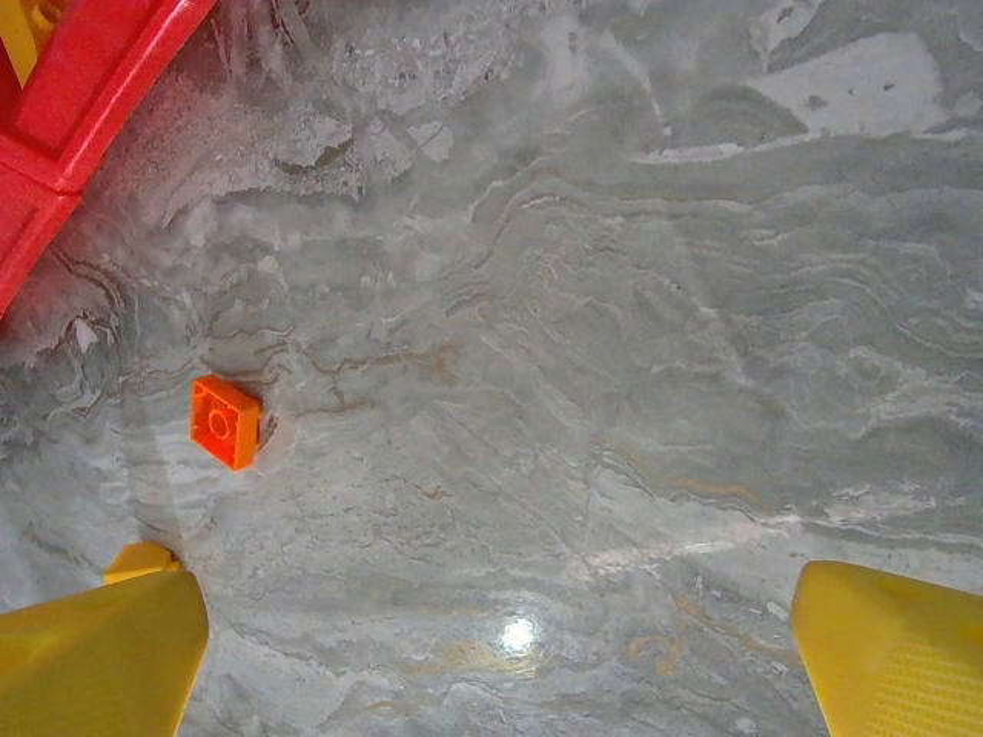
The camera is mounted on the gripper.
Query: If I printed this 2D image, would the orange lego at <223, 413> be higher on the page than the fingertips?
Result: Yes.
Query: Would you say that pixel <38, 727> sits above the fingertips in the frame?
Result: No.
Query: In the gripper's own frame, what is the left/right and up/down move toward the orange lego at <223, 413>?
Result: Left by 115 mm, down by 53 mm.
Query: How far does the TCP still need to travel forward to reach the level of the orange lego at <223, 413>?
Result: About 152 mm.
